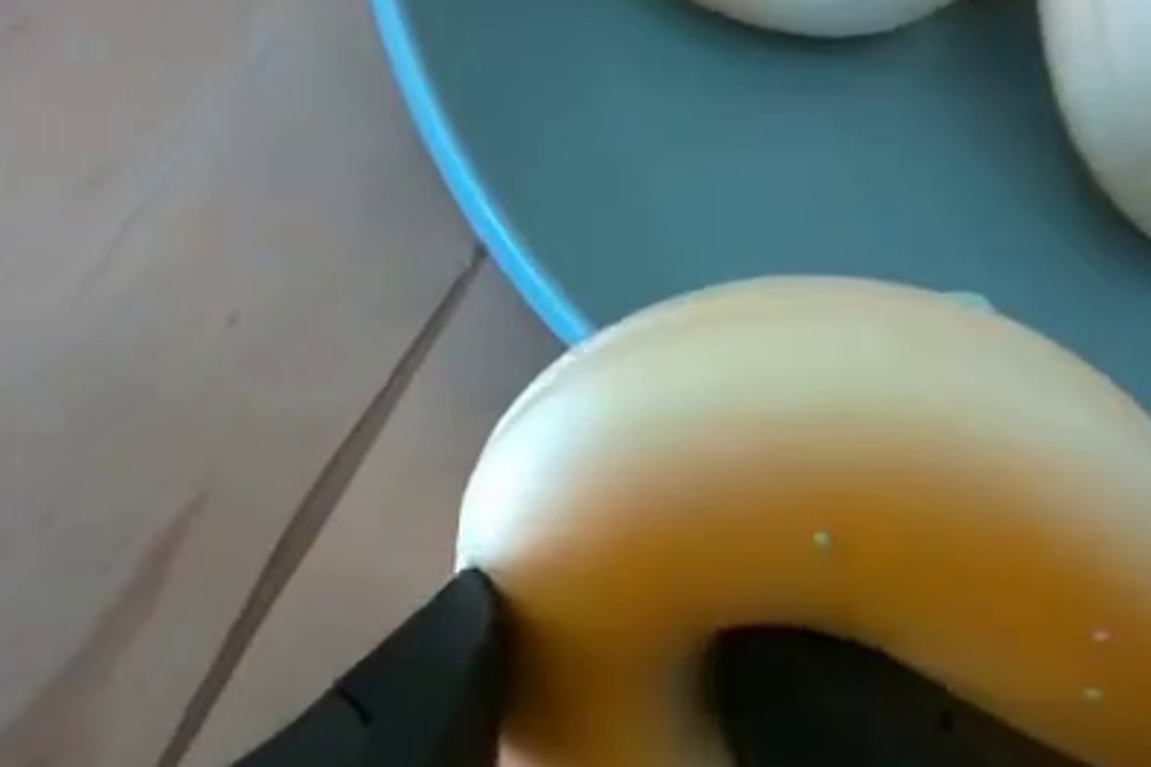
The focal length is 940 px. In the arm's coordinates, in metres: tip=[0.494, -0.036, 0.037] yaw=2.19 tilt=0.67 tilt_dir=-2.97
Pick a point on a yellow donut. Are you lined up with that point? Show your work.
Yellow donut: pixel (815, 454)
Where the gripper would land, going straight down: (624, 616)
Error right in the picture ≈ 0.002 m
Error up in the picture ≈ 0.011 m
Picture right, in the arm's axes = (cos(yaw), sin(yaw)) = (cos(2.19), sin(2.19)) = (-0.580, 0.814)
Picture up, in the arm's axes = (-sin(yaw), cos(yaw)) = (-0.814, -0.580)
Move = error right × picture right + error up × picture up = 0.002 × (-0.580, 0.814) + 0.011 × (-0.814, -0.580) = (-0.010, -0.005) m
New position = tip + move = (0.494, -0.036) + (-0.010, -0.005) = (0.484, -0.041) m
Length of the move = √((-0.010)² + (-0.005)²) = 0.011 m
Lined up (within 0.02 m)? 0.011 < 0.02, so yes
